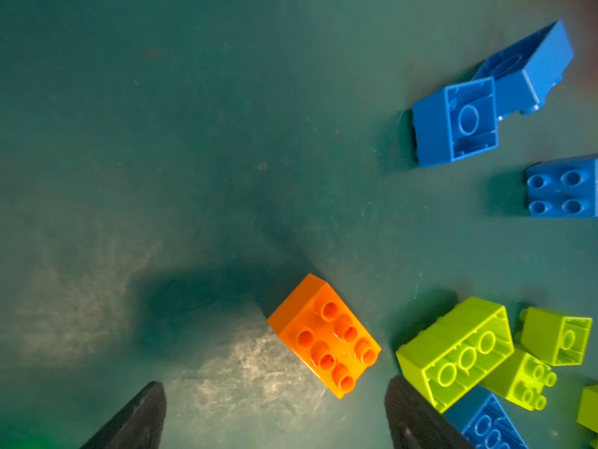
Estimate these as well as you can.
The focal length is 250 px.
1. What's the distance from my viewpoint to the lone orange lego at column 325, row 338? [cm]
around 12 centimetres
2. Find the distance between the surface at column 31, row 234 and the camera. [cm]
around 9 centimetres
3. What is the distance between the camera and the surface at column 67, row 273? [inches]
around 4 inches
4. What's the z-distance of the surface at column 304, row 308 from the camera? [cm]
around 11 centimetres
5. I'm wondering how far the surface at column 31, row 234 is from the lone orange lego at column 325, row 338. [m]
around 0.13 metres
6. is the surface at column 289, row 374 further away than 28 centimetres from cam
no
